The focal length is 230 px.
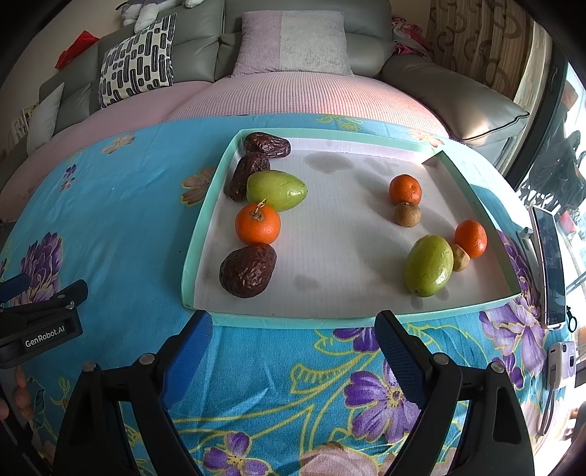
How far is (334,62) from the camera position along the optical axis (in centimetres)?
53.9

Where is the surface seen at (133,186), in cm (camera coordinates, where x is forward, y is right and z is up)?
(24.0, -21.5, 8.8)

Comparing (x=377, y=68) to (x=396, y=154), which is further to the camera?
(x=377, y=68)

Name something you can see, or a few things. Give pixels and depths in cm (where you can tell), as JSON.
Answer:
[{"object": "orange tangerine", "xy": [257, 224], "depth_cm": 16.6}, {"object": "shallow teal-rimmed tray", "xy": [200, 234], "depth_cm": 16.4}, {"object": "big dark wrinkled fruit", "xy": [248, 270], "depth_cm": 14.1}, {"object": "phone", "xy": [551, 271]}, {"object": "green fruit", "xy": [277, 189], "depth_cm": 18.1}]

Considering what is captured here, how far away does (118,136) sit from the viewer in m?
0.34

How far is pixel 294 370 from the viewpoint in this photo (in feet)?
0.43

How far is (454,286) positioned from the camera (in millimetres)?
166

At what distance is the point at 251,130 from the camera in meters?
0.25

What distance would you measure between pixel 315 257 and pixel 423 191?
0.572 feet

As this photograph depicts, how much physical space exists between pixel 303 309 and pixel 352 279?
45mm

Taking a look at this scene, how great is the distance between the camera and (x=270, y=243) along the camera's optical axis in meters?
0.18

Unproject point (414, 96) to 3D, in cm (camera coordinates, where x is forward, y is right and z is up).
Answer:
(51.9, 39.9, 50.4)

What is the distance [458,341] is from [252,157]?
0.839ft

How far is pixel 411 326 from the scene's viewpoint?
0.486 ft

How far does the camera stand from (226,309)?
0.15 metres

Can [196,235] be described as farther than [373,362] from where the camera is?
Yes

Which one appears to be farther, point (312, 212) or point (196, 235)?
point (312, 212)

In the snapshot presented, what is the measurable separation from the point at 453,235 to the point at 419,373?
199mm
